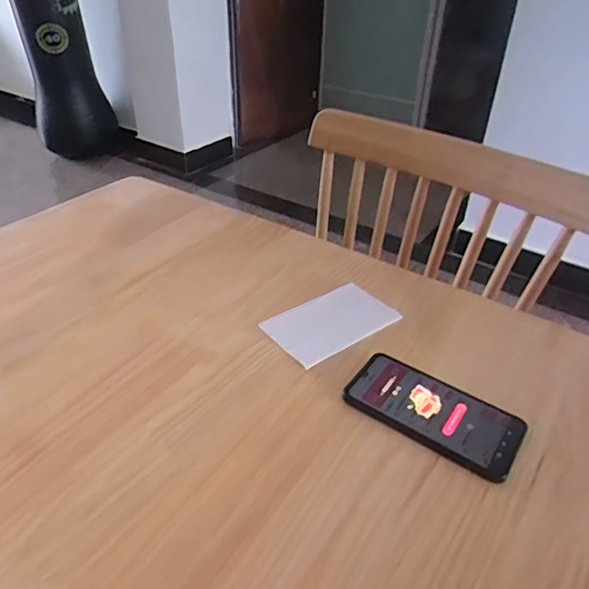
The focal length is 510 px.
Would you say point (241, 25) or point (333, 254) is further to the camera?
point (241, 25)

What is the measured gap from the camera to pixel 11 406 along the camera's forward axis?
18.44 inches

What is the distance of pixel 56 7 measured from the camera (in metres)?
2.29

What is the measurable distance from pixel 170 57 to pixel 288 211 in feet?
2.91

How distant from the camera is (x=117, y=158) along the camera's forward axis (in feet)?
8.76

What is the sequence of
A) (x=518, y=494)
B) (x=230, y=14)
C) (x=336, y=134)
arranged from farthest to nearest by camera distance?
(x=230, y=14) → (x=336, y=134) → (x=518, y=494)

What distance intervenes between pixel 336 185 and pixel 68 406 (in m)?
0.53

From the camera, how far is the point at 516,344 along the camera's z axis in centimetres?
52.6

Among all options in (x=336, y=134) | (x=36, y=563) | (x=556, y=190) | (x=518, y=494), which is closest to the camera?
(x=36, y=563)

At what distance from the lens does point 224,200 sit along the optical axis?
255.5 cm

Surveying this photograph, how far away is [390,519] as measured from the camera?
39.1cm

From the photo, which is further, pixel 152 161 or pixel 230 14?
pixel 152 161

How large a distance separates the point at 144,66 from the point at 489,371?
243.7cm

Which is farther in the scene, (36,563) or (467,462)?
(467,462)

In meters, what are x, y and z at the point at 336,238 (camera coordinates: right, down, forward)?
(0.071, -0.094, 0.859)

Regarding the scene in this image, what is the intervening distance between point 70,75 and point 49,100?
0.17m

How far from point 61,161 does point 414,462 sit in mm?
2705

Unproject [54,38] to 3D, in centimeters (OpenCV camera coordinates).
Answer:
(-109.8, -117.1, 232.9)

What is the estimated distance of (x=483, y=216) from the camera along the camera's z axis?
690 millimetres

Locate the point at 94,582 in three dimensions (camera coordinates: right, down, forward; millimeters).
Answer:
(-134, 193, 341)

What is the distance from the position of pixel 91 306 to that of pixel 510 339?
1.514ft

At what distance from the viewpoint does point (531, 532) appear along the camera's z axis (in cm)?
38.1

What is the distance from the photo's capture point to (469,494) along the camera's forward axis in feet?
1.34
